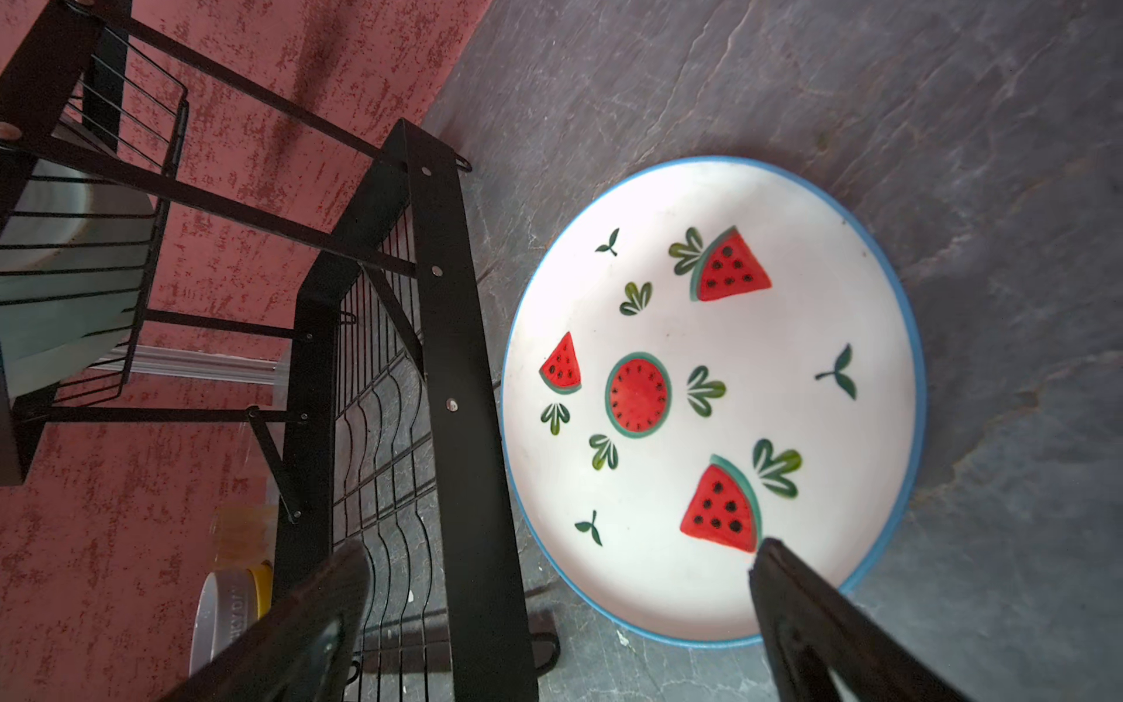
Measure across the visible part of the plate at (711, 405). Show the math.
Physical size ≈ 19.8 cm
Edges: (521, 506), (902, 291)
Size in pixels = √((902 − 521)² + (506 − 291)²) = 437 px
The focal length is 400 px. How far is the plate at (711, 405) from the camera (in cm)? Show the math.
Depth = focal length × physical size / size in pixels = 400 × 19.8 / 437 = 18.1 cm
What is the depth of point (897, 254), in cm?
14.7
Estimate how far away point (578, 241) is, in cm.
24.1
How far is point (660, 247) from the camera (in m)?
0.209
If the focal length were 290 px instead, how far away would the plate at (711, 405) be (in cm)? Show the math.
Depth = focal length × physical size / size in pixels = 290 × 19.8 / 437 = 13.1 cm
